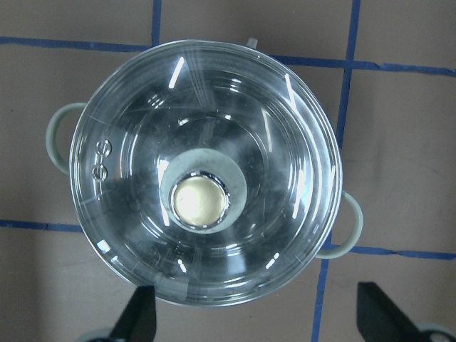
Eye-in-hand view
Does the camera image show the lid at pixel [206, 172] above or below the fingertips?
above

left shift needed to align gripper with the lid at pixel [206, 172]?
yes

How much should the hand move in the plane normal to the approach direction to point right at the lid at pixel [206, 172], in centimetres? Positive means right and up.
-2.9, 4.9

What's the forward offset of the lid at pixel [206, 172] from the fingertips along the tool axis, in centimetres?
8.5

